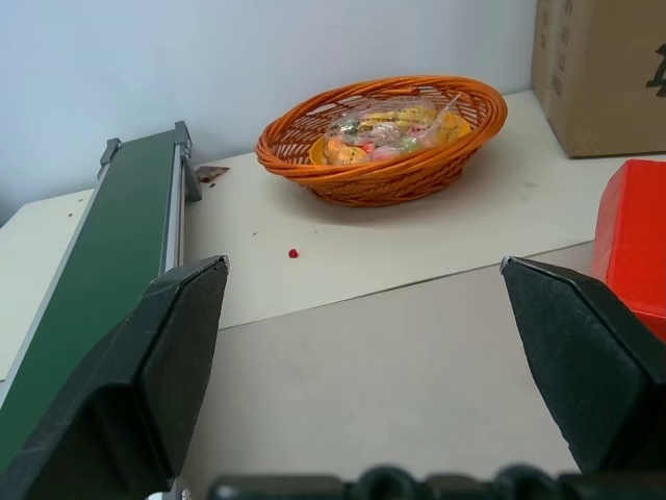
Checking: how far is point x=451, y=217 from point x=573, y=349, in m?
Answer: roughly 0.335 m
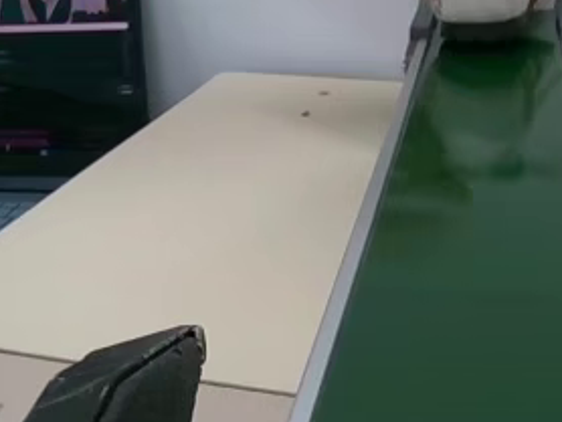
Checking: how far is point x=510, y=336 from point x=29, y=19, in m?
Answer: roughly 0.597 m
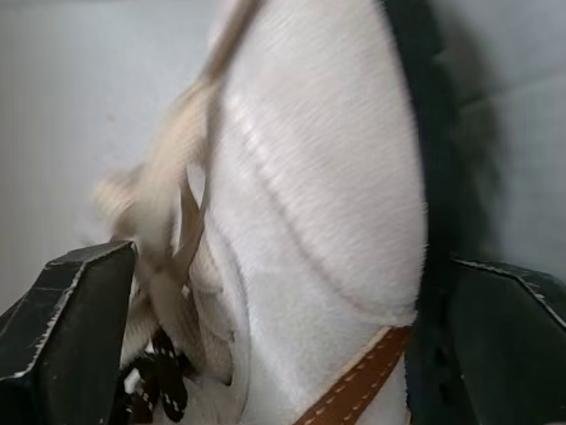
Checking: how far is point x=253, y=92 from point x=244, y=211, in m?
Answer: roughly 0.021 m
